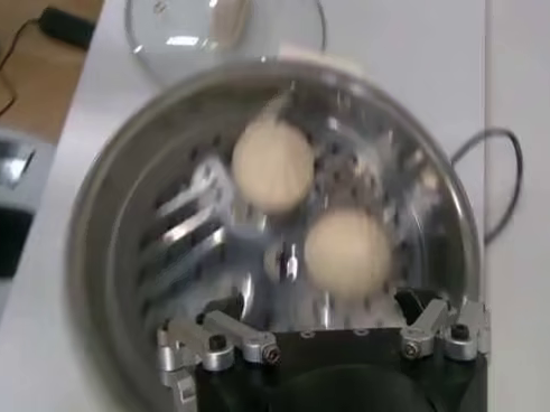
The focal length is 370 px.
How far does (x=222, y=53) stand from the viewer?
0.538 metres

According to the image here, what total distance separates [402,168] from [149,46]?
1.298ft

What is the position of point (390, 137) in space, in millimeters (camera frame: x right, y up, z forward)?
(101, 60, 316)

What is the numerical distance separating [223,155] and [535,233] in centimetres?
47.7

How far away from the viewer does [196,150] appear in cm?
33.7

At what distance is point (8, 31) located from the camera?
1.287m

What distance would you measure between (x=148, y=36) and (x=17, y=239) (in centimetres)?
60.8

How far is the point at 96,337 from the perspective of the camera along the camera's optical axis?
23.9 centimetres

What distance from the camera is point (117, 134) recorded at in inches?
10.51

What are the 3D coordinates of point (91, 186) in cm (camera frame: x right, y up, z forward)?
(-12.2, 1.3, 25.6)

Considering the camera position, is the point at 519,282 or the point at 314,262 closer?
the point at 314,262

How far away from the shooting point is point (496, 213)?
0.540 meters

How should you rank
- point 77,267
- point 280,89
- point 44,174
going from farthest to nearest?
point 44,174
point 280,89
point 77,267

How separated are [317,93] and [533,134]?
458 mm

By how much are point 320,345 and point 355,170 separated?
215 millimetres

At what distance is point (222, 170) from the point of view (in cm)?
33.6

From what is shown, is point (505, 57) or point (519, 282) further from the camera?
point (505, 57)

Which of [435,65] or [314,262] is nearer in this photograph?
[314,262]

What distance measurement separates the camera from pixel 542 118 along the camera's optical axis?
57.0 cm

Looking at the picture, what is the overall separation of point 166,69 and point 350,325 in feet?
1.360

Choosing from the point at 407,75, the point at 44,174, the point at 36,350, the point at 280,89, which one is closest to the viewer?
the point at 280,89

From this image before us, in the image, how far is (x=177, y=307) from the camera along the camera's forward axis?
1.011 ft

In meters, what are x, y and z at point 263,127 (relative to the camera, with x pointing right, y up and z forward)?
(-0.009, 0.066, 0.315)
